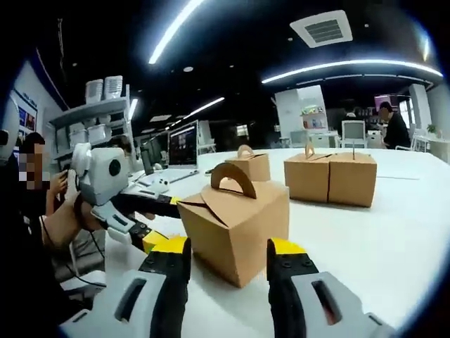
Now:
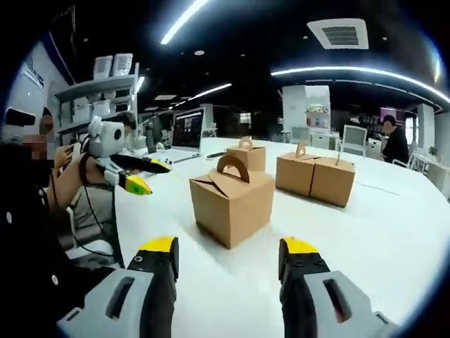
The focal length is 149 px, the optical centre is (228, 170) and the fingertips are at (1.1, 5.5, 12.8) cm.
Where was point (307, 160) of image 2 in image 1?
[319, 159]
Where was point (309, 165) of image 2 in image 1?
[324, 164]
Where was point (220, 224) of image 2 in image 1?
[222, 258]
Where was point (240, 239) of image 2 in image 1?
[252, 274]
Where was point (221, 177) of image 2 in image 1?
[216, 196]
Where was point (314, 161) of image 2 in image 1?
[328, 159]
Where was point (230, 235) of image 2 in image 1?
[236, 269]
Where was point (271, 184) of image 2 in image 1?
[285, 194]
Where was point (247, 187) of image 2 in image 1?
[256, 205]
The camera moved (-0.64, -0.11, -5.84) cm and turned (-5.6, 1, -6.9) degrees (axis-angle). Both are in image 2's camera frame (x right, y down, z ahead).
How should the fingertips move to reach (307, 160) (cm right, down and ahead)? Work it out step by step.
In image 1: (319, 159)
Lens distortion: too large to triangulate
Depth ≈ 30.9 cm
Right of the camera ≈ 18.3 cm
Down from the camera ≈ -2.3 cm
From the fingertips = (right, down, depth) - fingertips = (18.3, -2.3, 30.9) - (1.1, 5.5, 12.8) = (17.2, -7.8, 18.1) cm
Between the fingers? no
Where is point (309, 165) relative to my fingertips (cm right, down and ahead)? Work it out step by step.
In image 1: (324, 164)
Lens distortion: too large to triangulate
Depth ≈ 29.0 cm
Right of the camera ≈ 17.7 cm
Down from the camera ≈ -1.1 cm
From the fingertips = (right, down, depth) - fingertips = (17.7, -1.1, 29.0) - (1.1, 5.5, 12.8) = (16.6, -6.6, 16.2) cm
Between the fingers? no
